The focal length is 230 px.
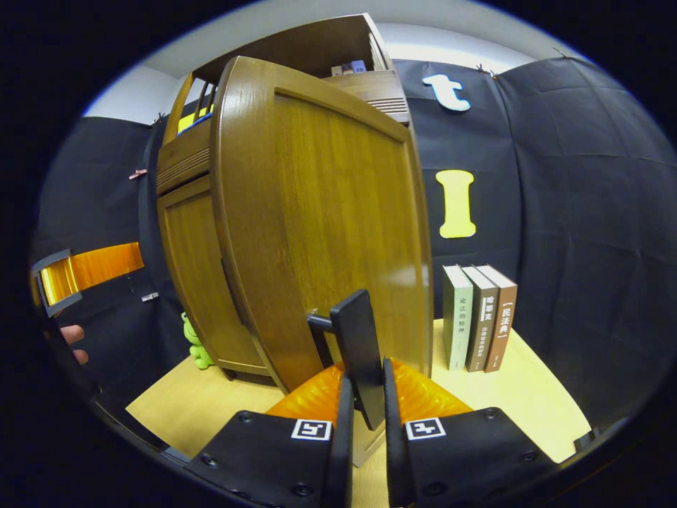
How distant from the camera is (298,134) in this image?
0.438ft

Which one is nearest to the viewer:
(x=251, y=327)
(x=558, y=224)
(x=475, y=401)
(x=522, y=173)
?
(x=251, y=327)

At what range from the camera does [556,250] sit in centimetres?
61.5

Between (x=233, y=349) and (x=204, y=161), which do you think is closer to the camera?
(x=204, y=161)

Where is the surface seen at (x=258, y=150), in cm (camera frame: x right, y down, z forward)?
(-4.5, -6.4, 10.7)

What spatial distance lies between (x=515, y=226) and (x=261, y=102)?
1134mm

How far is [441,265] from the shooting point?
0.92 m

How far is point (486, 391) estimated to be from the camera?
0.36 meters

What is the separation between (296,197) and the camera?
14.0cm

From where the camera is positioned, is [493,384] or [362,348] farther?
[493,384]

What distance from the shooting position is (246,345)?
450mm

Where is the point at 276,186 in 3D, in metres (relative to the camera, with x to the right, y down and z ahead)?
(-0.035, -0.042, 0.118)

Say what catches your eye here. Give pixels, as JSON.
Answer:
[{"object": "light table", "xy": [534, 402]}]

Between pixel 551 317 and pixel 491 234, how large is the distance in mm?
545

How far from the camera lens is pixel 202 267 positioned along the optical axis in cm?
41.6

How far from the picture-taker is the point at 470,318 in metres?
0.43

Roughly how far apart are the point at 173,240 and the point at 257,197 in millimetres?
461

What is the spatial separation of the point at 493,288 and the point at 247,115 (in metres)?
0.49
